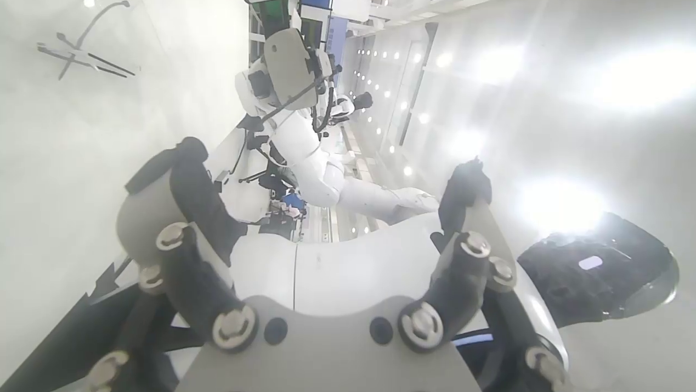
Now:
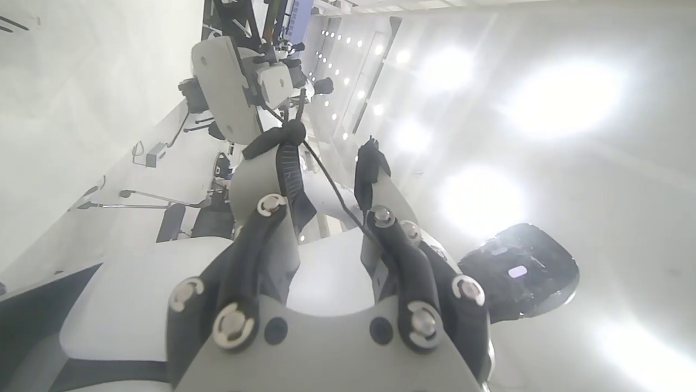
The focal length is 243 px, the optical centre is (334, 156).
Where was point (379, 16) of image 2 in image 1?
[414, 25]
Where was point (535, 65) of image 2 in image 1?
[606, 42]
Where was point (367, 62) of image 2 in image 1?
[406, 72]
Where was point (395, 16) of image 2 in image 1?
[430, 22]
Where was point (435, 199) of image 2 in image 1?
[501, 207]
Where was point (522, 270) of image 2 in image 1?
[597, 260]
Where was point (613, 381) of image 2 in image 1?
out of view
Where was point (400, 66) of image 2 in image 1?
[442, 70]
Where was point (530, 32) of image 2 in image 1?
[593, 6]
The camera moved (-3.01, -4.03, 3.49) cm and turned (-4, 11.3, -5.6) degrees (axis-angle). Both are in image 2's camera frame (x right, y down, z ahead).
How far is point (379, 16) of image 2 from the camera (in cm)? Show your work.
In image 1: (414, 25)
Lens distortion: small
Without the rotation = (414, 25) rotated by (4, -11.3, 5.6) degrees = (378, 16)
Parallax in x = 378 − 379 = -1 px, too small to triangulate
Depth ≈ 643.2 cm
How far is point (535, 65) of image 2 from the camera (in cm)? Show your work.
In image 1: (606, 42)
Lens distortion: small
Without the rotation = (606, 42) rotated by (4, -11.3, 5.6) degrees = (531, 64)
Parallax in x = 531 − 535 = -4 px, too small to triangulate
Depth ≈ 384.6 cm
